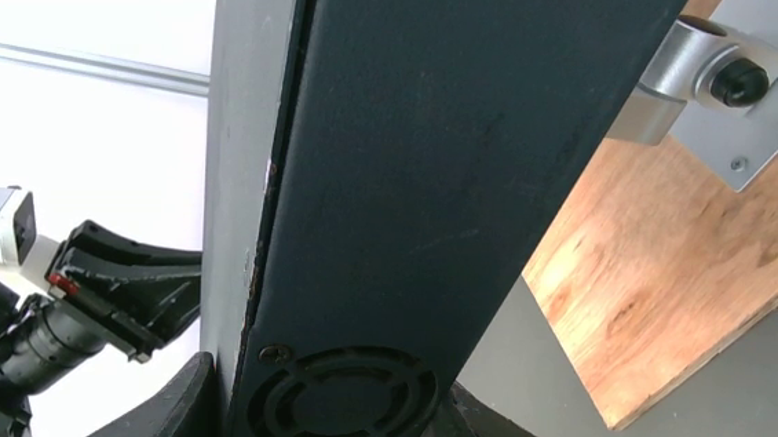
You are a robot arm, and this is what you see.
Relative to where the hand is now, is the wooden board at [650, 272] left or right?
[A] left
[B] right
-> [B] right
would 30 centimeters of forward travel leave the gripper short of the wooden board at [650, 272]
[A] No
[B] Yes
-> [A] No
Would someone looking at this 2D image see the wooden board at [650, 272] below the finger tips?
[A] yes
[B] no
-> [B] no
